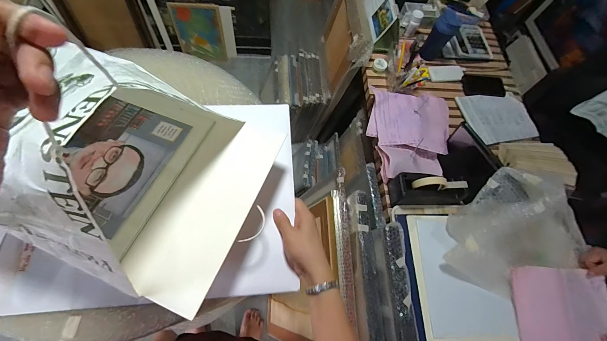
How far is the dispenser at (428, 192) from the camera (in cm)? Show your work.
Opposite edges: (387, 189), (468, 188)
Real span parallel to the image plane ≈ 22.9 cm
Apparent span = √((468 − 387)² + (189 − 188)²) = 81 px
Focal length ≈ 270 px
Depth = focal length × real span ÷ apparent span = 270 × 22.9 ÷ 81 = 76.3 cm
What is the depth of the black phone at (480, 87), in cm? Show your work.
Opposite edges: (461, 85), (504, 86)
Real span parallel to the image plane ≈ 16.1 cm
Apparent span = √((504 − 461)² + (86 − 85)²) = 43 px
Depth = focal length × real span ÷ apparent span = 270 × 16.1 ÷ 43 = 101.1 cm
